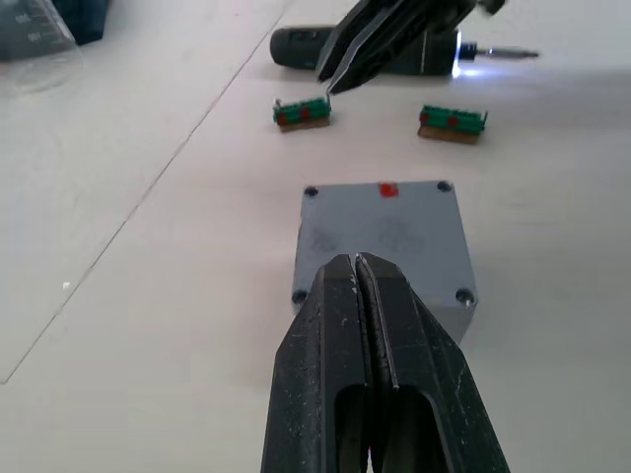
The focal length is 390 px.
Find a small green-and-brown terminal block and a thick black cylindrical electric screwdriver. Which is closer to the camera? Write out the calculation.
Small green-and-brown terminal block: pixel (441, 123), depth ~ 27.8 cm
Thick black cylindrical electric screwdriver: pixel (294, 46), depth ~ 34.1 cm
Compare the depths: 27.8 < 34.1
Closer to the camera: small green-and-brown terminal block
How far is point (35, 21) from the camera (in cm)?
39.8
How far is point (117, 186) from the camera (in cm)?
29.6
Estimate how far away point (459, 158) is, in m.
0.272
